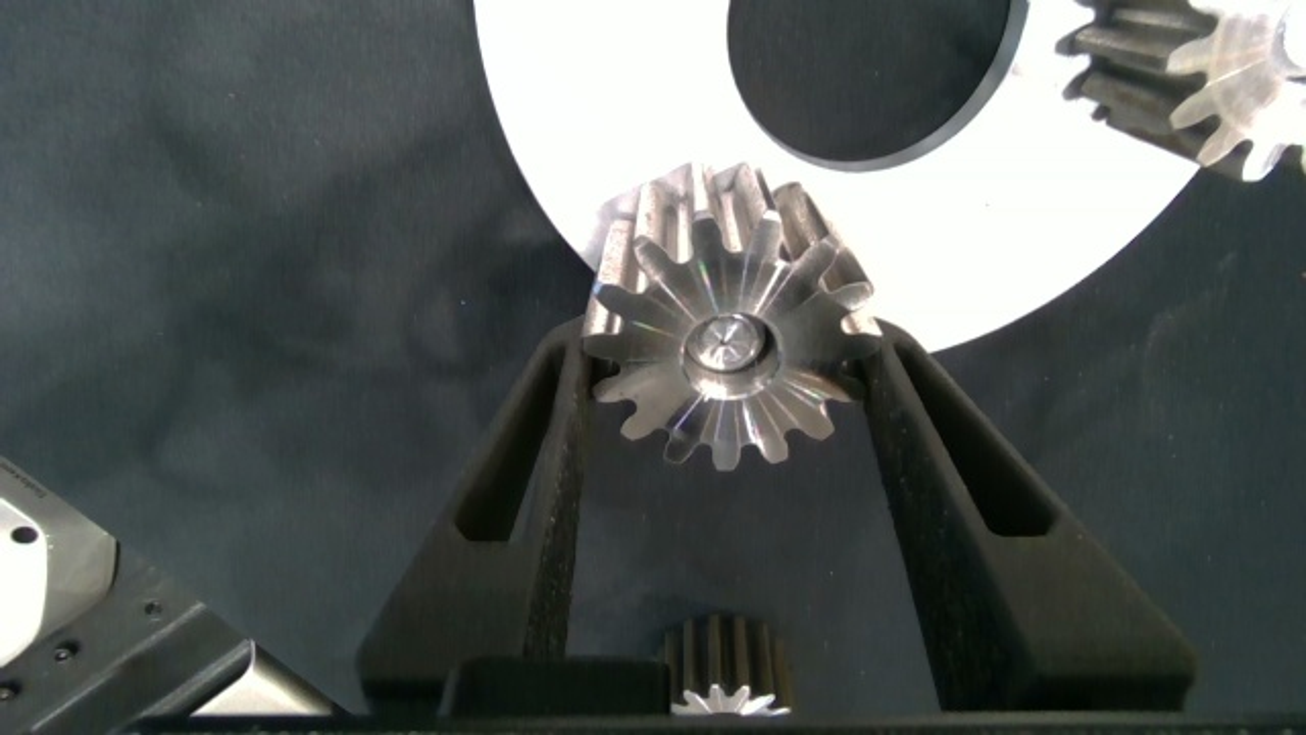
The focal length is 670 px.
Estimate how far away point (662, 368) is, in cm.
11.3
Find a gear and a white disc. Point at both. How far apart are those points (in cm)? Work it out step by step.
Gear: at (727, 317), depth ≈ 10.9 cm
White disc: at (982, 225), depth ≈ 13.2 cm
Gap across the image ≈ 5.7 cm
Depth gap = 13.2 - 10.9 = 2.3 cm
Straight-line distance = sqrt(gap across the image^2 + depth gap^2) = sqrt(5.7^2 + 2.3^2) = 6.1 cm
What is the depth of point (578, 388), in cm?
10.3
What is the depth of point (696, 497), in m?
0.181
